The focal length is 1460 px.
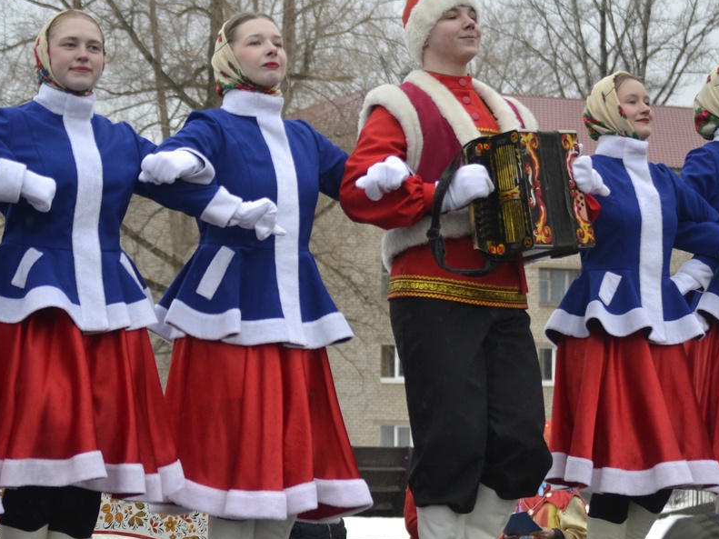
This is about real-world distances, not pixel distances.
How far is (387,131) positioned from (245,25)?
2.22ft

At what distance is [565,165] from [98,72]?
167cm

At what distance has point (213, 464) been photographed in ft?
16.0

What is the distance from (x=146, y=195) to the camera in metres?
5.16

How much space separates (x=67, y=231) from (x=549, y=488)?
6.70 m

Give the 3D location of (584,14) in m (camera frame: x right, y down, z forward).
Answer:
(4.61, -5.23, 29.92)

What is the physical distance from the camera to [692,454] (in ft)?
17.9

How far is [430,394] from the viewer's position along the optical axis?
197 inches

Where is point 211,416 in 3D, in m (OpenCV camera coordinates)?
(-0.50, 0.49, 4.90)

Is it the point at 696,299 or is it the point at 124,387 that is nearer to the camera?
the point at 124,387

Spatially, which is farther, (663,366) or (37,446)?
(663,366)

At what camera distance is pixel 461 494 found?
494 centimetres

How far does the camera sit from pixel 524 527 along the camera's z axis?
11165 mm

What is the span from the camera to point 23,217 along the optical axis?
4.86 m

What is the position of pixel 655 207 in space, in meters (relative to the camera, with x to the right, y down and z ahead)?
(1.16, -0.24, 5.73)

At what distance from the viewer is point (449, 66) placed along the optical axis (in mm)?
5469

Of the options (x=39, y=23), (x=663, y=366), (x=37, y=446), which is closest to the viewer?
(x=37, y=446)

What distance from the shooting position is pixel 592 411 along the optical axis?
5.43m

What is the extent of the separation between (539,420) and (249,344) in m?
1.07

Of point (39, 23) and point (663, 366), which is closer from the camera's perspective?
point (663, 366)

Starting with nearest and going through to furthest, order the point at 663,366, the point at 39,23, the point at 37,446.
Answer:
1. the point at 37,446
2. the point at 663,366
3. the point at 39,23

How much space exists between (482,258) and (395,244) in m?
0.32

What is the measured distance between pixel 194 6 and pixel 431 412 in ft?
49.4
